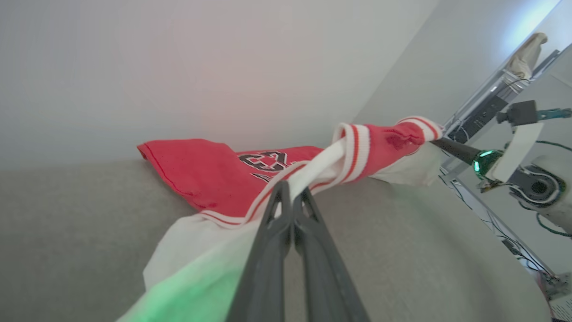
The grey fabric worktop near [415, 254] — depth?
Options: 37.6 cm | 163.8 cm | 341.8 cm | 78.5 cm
37.6 cm
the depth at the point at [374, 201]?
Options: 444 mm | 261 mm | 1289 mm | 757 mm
444 mm
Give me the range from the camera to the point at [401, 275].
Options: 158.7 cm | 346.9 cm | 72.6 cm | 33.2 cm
33.2 cm
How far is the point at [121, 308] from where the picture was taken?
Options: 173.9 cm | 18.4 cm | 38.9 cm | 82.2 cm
18.4 cm
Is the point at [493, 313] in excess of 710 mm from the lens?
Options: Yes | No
No
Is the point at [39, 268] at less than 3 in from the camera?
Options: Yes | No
No
